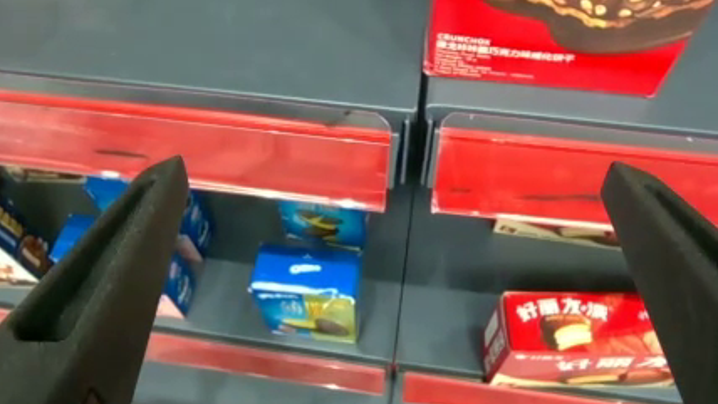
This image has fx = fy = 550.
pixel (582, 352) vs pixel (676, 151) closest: Pixel (676, 151).
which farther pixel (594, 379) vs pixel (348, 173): Pixel (594, 379).
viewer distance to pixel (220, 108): 0.236 m.
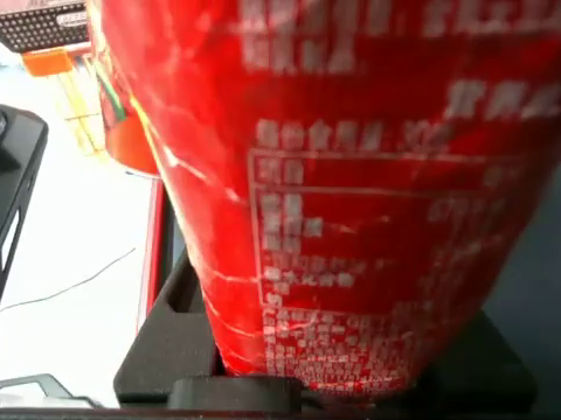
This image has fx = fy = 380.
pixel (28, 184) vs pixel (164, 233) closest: Pixel (164, 233).
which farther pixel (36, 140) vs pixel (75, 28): Pixel (75, 28).
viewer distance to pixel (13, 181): 0.415 m.
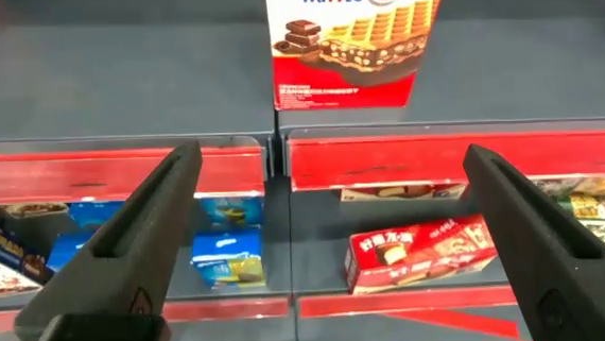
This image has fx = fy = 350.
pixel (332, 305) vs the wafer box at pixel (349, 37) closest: The wafer box at pixel (349, 37).
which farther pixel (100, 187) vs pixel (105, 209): Pixel (105, 209).
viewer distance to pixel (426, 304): 0.543 m.
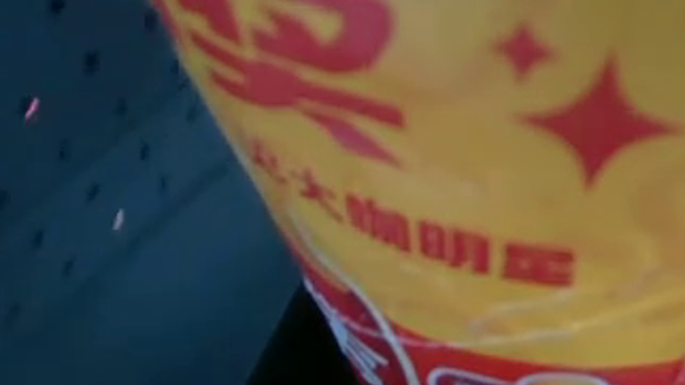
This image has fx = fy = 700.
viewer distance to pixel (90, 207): 0.292 m.
